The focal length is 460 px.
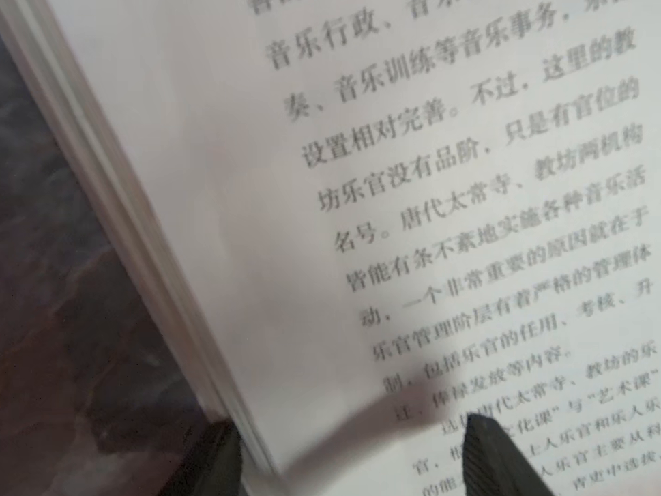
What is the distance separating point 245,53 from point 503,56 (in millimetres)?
42

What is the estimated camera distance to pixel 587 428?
0.112m

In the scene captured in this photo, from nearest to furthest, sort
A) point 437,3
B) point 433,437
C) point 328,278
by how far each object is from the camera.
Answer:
point 437,3 < point 328,278 < point 433,437

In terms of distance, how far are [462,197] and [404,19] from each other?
3.1 cm

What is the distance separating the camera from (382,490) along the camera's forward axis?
11.3 centimetres

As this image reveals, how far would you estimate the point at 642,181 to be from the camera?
83 mm

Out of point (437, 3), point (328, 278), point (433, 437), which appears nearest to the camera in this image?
point (437, 3)

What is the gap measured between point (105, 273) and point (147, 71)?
0.034 m

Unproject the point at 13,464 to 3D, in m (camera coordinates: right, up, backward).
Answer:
(-0.057, -0.036, -0.092)

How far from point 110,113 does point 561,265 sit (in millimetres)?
86

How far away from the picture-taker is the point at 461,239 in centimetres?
8.6

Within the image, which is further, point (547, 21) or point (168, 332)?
point (168, 332)

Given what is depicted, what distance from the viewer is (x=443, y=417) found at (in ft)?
0.347

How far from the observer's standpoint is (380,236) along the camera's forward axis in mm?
84

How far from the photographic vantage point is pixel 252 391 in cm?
9.6

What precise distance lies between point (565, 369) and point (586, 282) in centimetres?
2.1

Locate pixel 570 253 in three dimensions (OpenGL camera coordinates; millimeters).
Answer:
(48, -1, -90)

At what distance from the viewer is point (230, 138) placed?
0.242ft

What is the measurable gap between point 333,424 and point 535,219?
57mm

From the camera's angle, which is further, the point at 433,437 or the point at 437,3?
the point at 433,437

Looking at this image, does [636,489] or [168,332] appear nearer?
[168,332]

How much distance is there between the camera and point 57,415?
0.091 meters

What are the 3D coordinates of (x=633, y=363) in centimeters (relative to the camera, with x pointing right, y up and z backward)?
(6.9, -2.4, -10.4)
